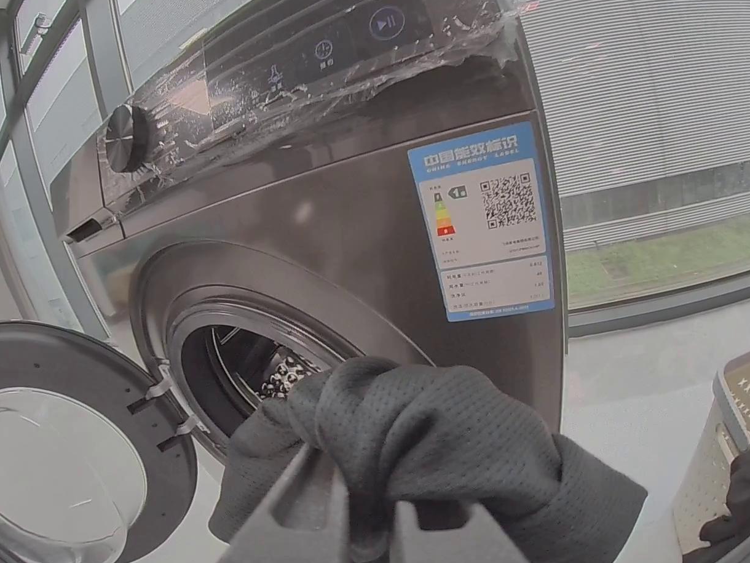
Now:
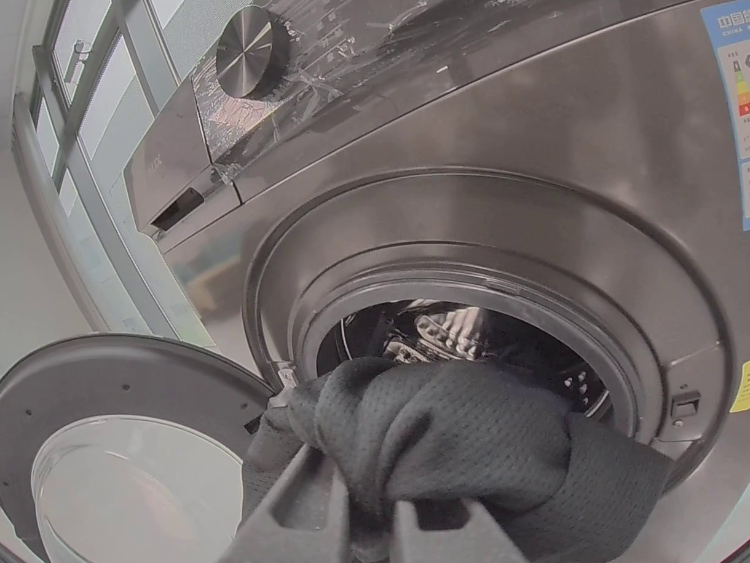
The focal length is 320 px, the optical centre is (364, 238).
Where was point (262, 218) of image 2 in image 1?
[138, 251]
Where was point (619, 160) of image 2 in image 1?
[339, 258]
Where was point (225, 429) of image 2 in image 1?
[111, 407]
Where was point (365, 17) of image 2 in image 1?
[185, 136]
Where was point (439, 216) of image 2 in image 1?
[241, 272]
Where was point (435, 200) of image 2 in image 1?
[236, 261]
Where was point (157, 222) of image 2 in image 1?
[71, 235]
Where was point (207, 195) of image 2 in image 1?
[103, 226]
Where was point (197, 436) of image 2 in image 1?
[89, 411]
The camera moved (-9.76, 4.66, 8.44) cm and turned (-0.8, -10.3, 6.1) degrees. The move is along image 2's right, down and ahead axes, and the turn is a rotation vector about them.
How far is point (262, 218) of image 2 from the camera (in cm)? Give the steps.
Match in image 1: (138, 251)
Lens distortion: too large to triangulate
Estimated depth ≈ 24.4 cm
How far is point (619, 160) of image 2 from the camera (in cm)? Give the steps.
Match in image 1: (339, 258)
Lens distortion: too large to triangulate
Estimated depth ≈ 12.3 cm
